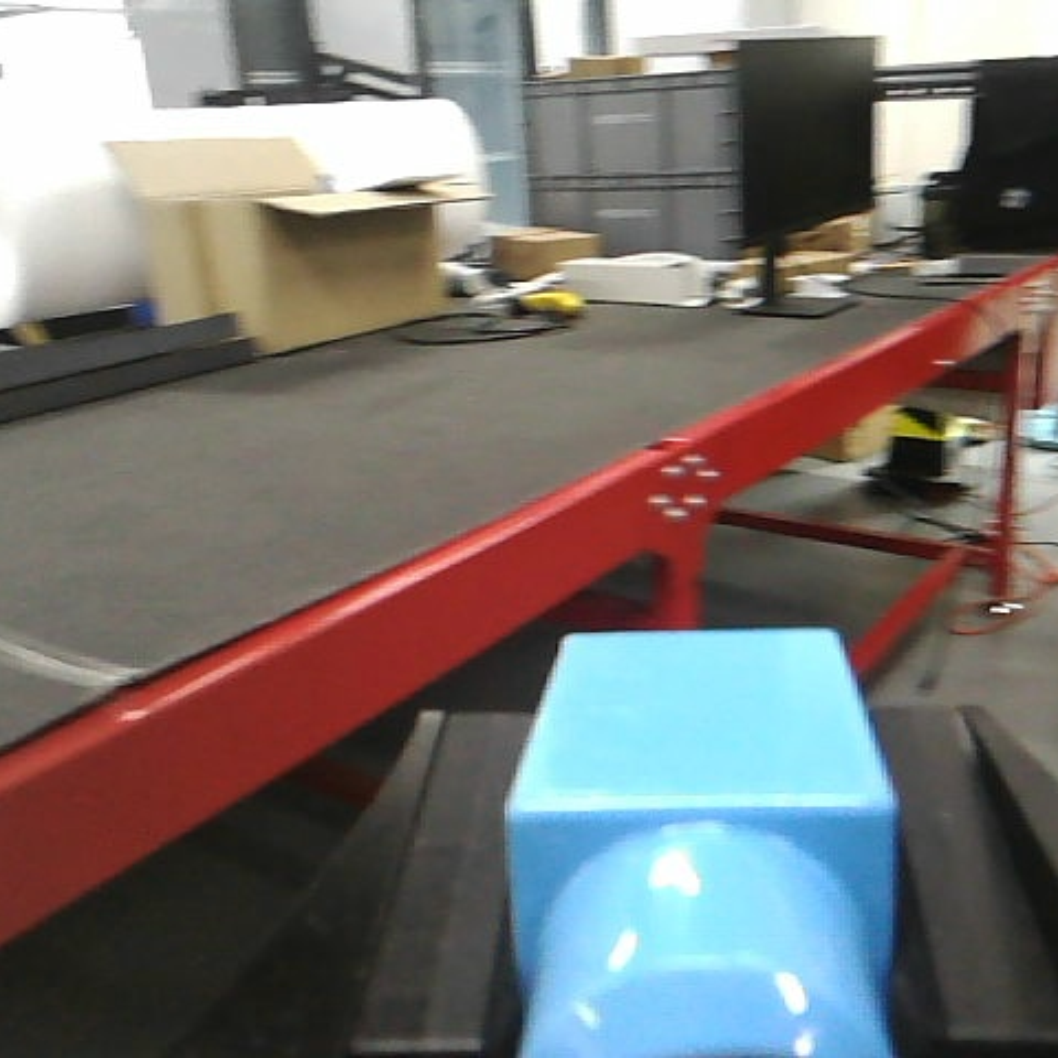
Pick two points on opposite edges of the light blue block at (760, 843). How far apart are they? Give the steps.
Real size: about 3.1 cm
Edges: (505, 843), (898, 843)
Apparent size = 898 - 505 = 393 px
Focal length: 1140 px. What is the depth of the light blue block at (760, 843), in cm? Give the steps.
Depth = focal length * real size / apparent size = 1140 * 3.1 / 393 = 9.0 cm
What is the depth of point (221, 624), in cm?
86.1
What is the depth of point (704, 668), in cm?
11.1
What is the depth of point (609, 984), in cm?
7.9
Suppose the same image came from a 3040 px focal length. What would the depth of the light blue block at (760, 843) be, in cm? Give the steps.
Depth = focal length * real size / apparent size = 3040 * 3.1 / 393 = 24.0 cm
